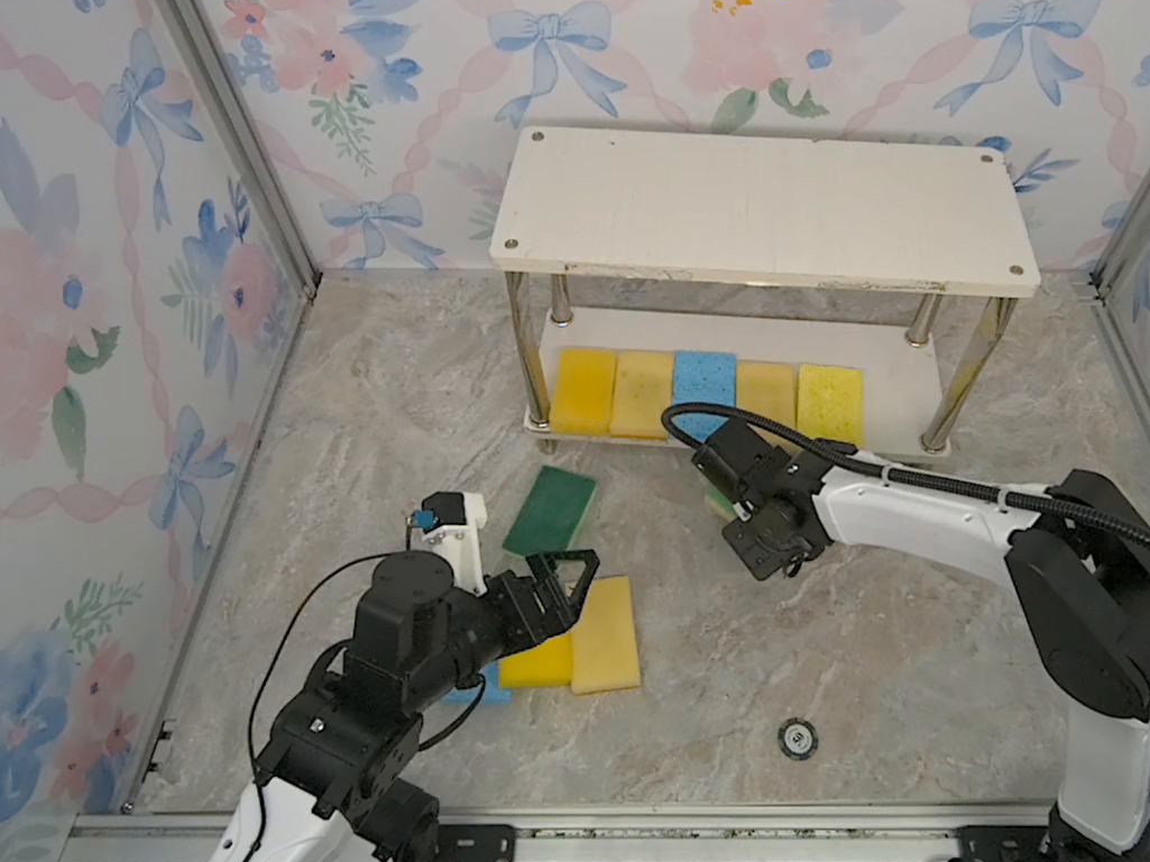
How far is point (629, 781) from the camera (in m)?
0.808
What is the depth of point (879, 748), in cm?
82.5
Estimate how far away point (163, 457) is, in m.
0.920
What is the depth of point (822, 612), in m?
0.915
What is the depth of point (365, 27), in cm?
97.3
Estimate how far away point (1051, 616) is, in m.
0.507
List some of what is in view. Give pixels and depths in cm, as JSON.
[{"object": "bright yellow sponge", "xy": [580, 392], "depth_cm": 98.1}, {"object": "poker chip", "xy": [796, 740], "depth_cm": 83.0}, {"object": "dark green scouring sponge", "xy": [557, 501], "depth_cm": 98.0}]
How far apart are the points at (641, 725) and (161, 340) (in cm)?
65.5
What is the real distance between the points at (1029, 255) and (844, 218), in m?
0.171
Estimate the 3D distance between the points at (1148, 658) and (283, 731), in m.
0.546
